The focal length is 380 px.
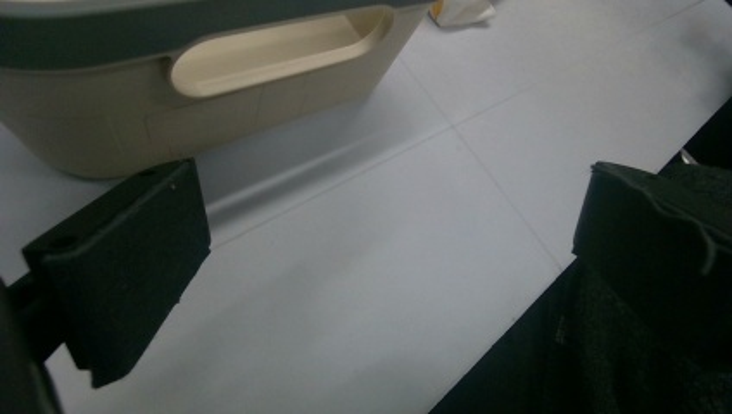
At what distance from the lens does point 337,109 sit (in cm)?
20.9

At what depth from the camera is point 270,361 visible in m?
0.14

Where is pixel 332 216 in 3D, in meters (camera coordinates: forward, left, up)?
(0.180, 0.016, -0.004)

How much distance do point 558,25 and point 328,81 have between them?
269mm

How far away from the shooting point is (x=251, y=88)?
0.14 metres

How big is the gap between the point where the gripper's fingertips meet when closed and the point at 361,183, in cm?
8.6

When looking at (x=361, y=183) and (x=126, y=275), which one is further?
(x=361, y=183)

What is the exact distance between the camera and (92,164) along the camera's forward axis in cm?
13.9

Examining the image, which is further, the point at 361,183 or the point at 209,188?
the point at 361,183

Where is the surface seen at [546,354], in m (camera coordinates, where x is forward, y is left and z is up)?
(0.191, -0.092, -0.076)

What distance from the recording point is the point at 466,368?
6.75 inches

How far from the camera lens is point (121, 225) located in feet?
0.20

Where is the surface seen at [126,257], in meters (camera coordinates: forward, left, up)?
(0.062, 0.040, -0.008)

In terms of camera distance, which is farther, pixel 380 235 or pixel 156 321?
pixel 380 235

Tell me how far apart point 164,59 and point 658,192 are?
0.399 feet

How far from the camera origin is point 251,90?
0.14 metres

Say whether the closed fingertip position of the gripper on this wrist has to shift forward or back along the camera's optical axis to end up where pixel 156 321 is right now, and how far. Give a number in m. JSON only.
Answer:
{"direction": "back", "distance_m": 0.038}

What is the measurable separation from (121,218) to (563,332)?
21.3 cm

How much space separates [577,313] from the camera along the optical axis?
0.21 m

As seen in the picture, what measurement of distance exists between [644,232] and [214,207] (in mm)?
150

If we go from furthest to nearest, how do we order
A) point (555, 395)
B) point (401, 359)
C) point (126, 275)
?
point (555, 395)
point (401, 359)
point (126, 275)

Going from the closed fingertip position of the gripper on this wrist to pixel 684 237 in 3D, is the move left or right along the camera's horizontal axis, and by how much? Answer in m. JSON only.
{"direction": "right", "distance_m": 0.049}

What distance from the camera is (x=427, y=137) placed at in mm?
223

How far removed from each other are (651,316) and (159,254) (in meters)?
0.09

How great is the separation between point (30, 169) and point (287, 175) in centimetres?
9.9

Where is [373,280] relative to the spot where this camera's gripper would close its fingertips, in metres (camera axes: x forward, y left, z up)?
(0.066, 0.001, -0.038)

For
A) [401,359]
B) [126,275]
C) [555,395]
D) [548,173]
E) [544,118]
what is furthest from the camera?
[544,118]
